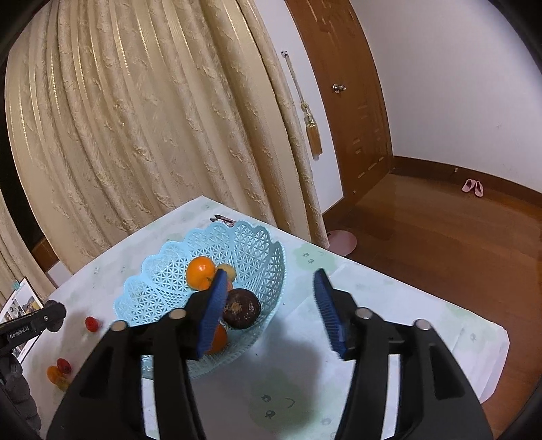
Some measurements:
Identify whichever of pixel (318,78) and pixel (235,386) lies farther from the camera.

pixel (318,78)

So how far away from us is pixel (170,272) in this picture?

approximately 26.5 centimeters

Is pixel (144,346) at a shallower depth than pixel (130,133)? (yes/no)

yes

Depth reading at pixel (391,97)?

approximately 154.1 centimeters

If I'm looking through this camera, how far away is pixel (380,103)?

approximately 158.2 centimeters

